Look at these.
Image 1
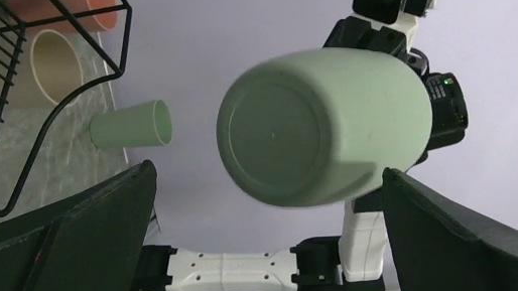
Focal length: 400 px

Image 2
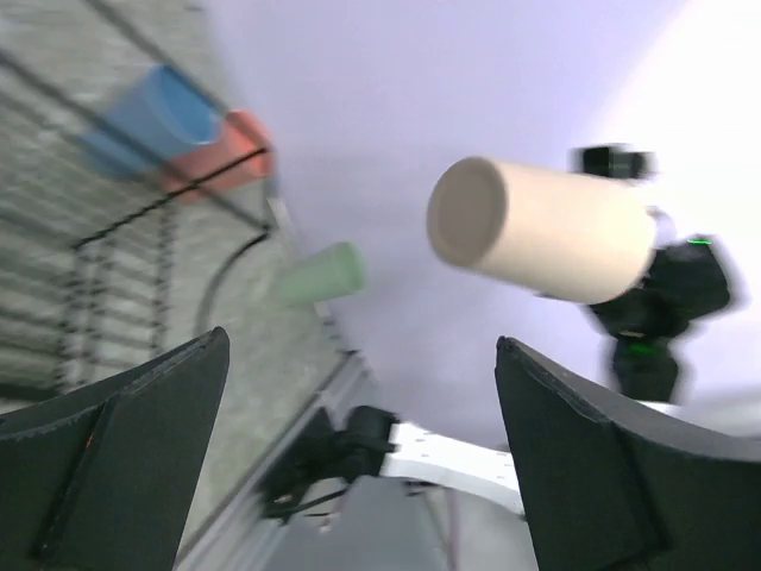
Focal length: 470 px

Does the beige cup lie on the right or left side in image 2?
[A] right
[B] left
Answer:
A
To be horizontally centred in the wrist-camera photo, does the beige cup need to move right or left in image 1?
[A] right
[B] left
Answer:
A
